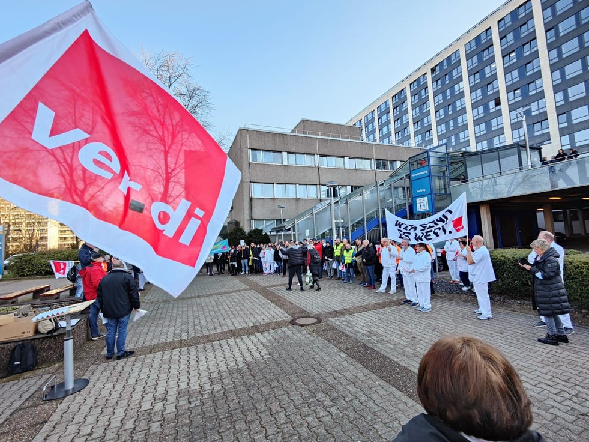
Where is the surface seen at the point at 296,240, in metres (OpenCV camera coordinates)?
(0.20, 1.51, 22.90)

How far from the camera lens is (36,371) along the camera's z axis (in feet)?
17.7

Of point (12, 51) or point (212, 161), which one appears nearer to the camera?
point (12, 51)

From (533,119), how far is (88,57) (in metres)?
59.8

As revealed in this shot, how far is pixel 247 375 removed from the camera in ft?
15.5

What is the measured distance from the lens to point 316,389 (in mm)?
4128

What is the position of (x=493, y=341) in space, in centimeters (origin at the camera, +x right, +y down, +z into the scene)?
(370, 224, 543)

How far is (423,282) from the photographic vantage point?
790 cm

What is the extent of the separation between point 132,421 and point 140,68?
399 cm

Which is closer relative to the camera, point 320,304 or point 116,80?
point 116,80

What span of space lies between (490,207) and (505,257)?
48.2 feet

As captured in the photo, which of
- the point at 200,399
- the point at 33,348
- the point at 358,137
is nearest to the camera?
the point at 200,399

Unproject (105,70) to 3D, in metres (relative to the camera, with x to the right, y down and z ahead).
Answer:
(-1.39, -1.11, 2.21)

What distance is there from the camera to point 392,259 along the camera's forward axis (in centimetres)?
1030

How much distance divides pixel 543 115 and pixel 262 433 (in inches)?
2307

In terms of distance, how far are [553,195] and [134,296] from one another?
76.5 ft

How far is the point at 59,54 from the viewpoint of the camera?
201 centimetres

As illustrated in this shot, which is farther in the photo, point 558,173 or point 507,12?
point 507,12

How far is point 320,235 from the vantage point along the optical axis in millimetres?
22391

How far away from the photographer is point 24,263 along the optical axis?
71.5 ft

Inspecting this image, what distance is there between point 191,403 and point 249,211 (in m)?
25.2

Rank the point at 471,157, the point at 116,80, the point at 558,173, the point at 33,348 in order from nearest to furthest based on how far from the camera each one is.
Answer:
the point at 116,80 → the point at 33,348 → the point at 558,173 → the point at 471,157

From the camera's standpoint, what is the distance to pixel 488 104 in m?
53.4
